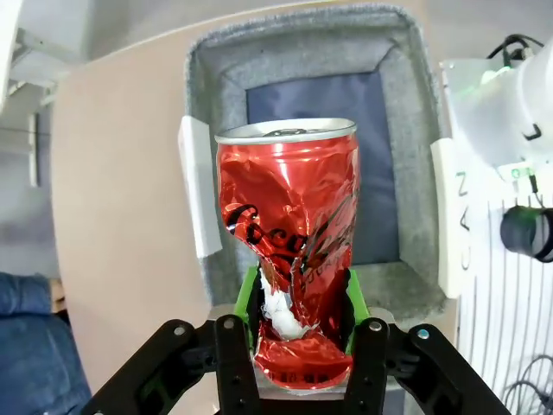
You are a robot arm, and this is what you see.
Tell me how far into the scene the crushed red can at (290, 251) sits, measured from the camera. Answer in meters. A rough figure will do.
about 0.10 m

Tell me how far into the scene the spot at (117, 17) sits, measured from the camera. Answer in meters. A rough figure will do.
about 1.37 m

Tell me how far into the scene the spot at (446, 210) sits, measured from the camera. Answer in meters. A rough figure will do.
about 0.23 m

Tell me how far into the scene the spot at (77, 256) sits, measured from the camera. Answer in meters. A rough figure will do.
about 0.43 m

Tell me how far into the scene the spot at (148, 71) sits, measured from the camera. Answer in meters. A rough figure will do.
about 0.39 m

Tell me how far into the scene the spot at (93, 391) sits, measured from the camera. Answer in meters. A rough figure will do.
about 0.45 m

